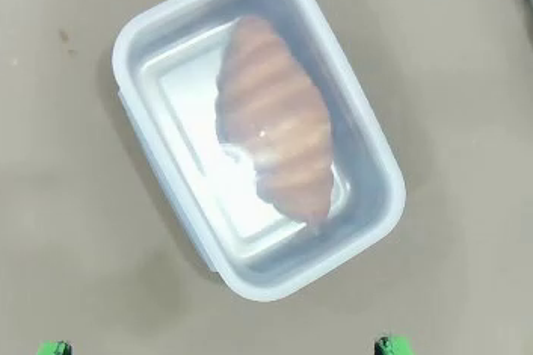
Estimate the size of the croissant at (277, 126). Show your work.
Physical span ≈ 12.2 cm
Endpoints: (224, 51), (330, 201)
Span in pixels = sqrt((330 - 224)^2 + (201 - 51)^2) = 184 px
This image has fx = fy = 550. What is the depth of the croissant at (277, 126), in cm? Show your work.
Depth = focal length * physical span / span in pixels = 550 * 12.2 / 184 = 36.5 cm
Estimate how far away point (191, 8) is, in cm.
32.3
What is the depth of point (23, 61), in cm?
35.6
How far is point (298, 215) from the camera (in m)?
0.37
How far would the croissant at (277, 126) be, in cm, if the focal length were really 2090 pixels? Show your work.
Depth = focal length * physical span / span in pixels = 2090 * 12.2 / 184 = 138.6 cm
